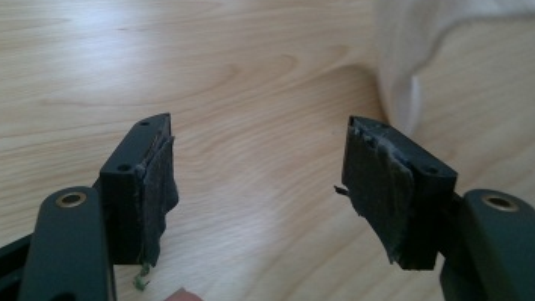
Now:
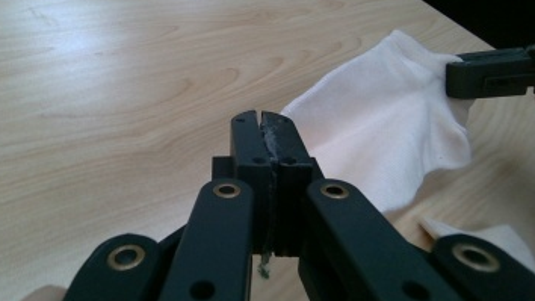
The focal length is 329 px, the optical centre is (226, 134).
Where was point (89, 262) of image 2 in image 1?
on the gripper
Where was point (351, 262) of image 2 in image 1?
on the gripper
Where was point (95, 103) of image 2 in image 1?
[116, 89]
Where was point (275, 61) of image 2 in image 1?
[339, 49]
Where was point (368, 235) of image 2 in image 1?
on the gripper
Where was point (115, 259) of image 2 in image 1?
on the gripper
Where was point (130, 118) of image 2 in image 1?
[159, 111]
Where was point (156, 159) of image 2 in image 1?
[191, 167]
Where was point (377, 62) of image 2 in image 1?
moved
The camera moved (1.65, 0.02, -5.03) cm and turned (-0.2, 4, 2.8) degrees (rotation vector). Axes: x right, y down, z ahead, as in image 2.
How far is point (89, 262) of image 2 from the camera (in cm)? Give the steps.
Same point in image 1: it moves with the camera, so can't triangulate
Estimated depth: about 5.8 cm
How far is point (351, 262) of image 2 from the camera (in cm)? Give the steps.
Same point in image 1: it moves with the camera, so can't triangulate
Estimated depth: about 5.5 cm
